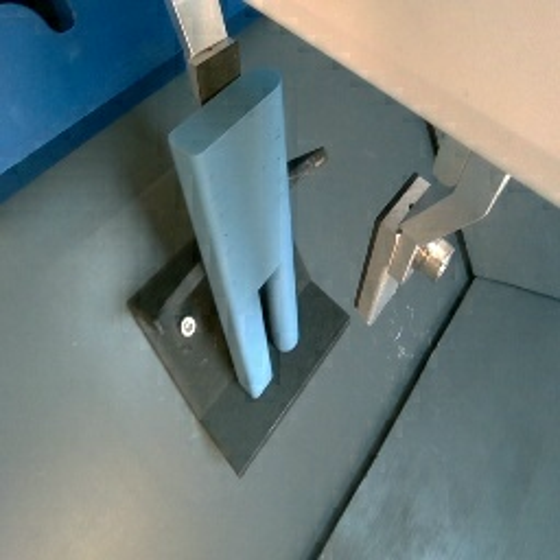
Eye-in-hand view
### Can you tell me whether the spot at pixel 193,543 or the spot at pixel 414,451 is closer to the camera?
Of the spot at pixel 193,543 and the spot at pixel 414,451, the shallower in depth is the spot at pixel 193,543.

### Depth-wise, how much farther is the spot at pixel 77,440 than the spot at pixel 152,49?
The spot at pixel 77,440 sits deeper in the scene than the spot at pixel 152,49, by 30 millimeters.

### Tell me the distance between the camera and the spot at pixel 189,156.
The spot at pixel 189,156 appears at a camera distance of 122 millimeters.

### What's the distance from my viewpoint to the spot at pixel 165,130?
The depth of the spot at pixel 165,130 is 221 millimeters.

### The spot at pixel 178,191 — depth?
The spot at pixel 178,191 sits 227 millimeters from the camera.

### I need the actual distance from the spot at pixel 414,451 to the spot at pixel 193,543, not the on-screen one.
The direct distance between the spot at pixel 414,451 and the spot at pixel 193,543 works out to 211 millimeters.

